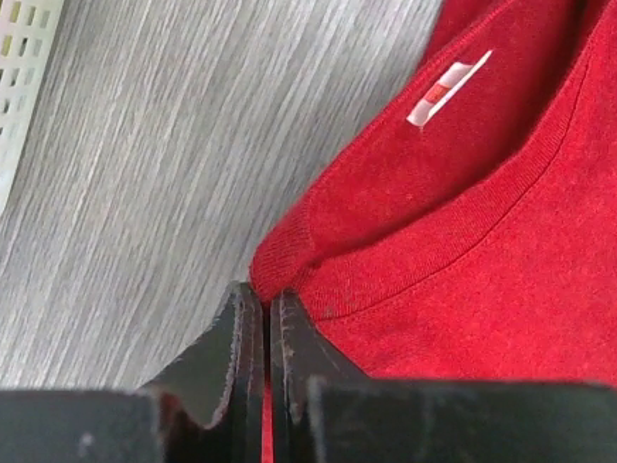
Prompt: Where along the depth axis is the spot at x=204, y=303, counting from the camera? I need it in metres. Number only.
Response: 0.220

Prompt: Estimate depth: the spot at x=262, y=85. I need it in metres. Number only.
Response: 0.203

Prompt: Is the distance from the camera to the spot at x=473, y=269 greater than the distance to the spot at x=95, y=374? Yes or no?
Response: no

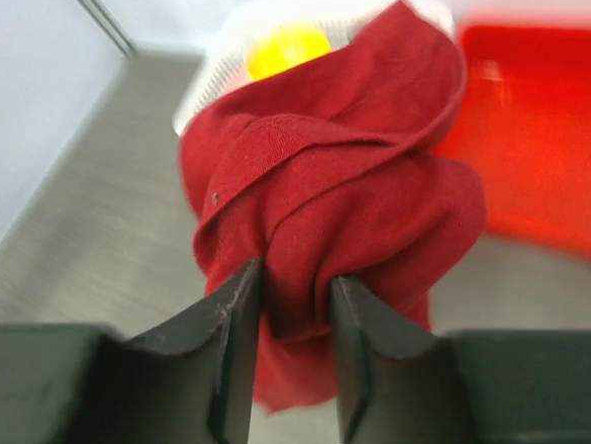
Prompt: Where along the depth axis is the spot at x=70, y=156, counting from the camera? I need it in metres. Number only.
Response: 0.826

Prompt: Estimate depth: the spot at x=342, y=315. I need it in metres. Number only.
Response: 0.090

Prompt: Is the distance from the camera to the spot at x=116, y=161 greater than the distance to the spot at x=424, y=438? Yes or no?
Response: yes

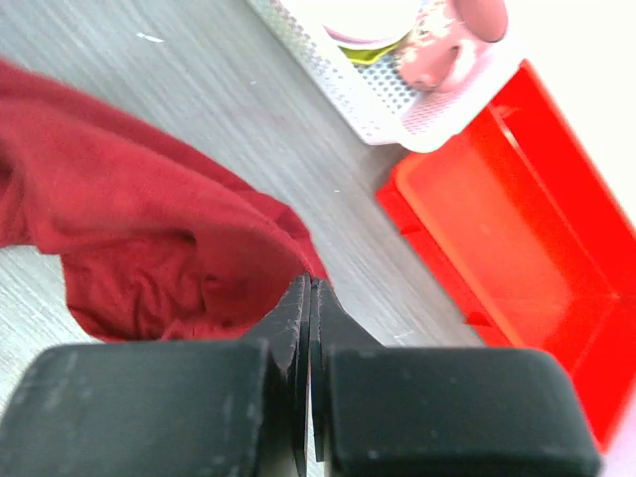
Prompt: Where along the depth axis is the spot at x=427, y=133, counting from the camera? I need it in metres. Number only.
Response: 0.409

Prompt: Estimate depth: the spot at x=570, y=186. I need it in metres. Number only.
Response: 0.568

Prompt: Is the distance from the camera to the spot at x=178, y=56 greater than the distance to the spot at x=426, y=100? Yes or no?
Response: no

